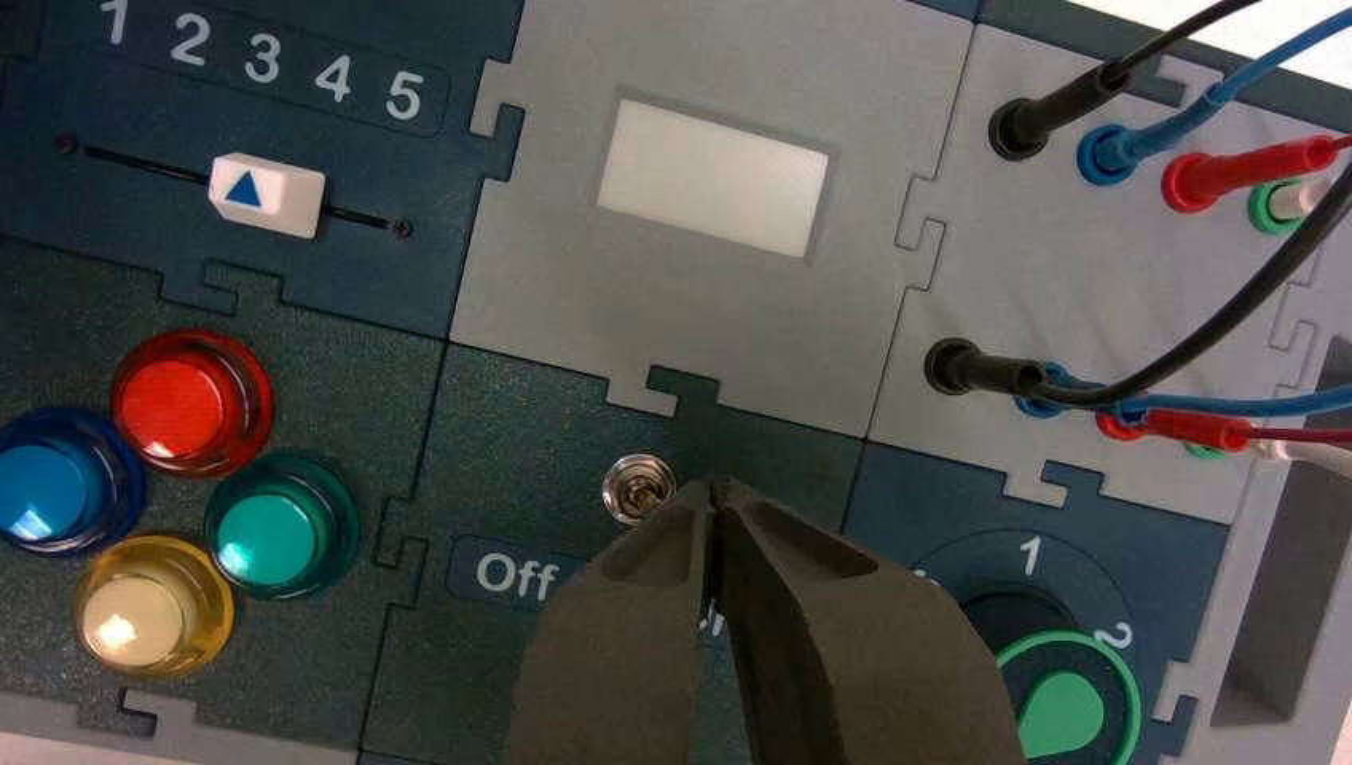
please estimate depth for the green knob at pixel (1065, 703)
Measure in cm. 14.9 cm, roughly.
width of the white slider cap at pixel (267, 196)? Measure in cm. Close to 1.4 cm.
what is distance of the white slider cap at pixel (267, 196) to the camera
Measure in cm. I'd estimate 13.3 cm.
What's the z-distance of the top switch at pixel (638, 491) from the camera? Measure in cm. 15.8 cm from the camera.
